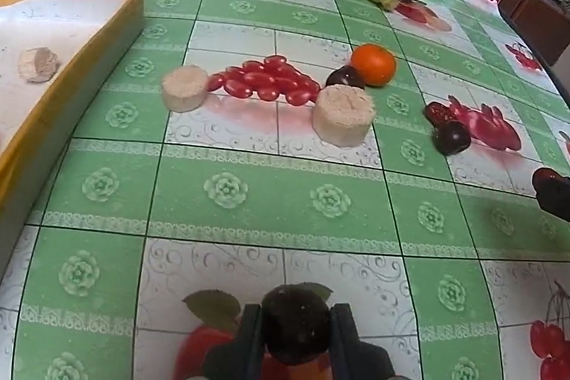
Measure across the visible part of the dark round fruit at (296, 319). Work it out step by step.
Actual size: about 2.6 cm
Endpoints: (294, 284), (299, 365)
Apparent size = sqrt((299 - 294)^2 + (365 - 284)^2) = 81 px
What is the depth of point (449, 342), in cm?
17.7
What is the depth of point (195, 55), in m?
0.241
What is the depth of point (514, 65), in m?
0.406
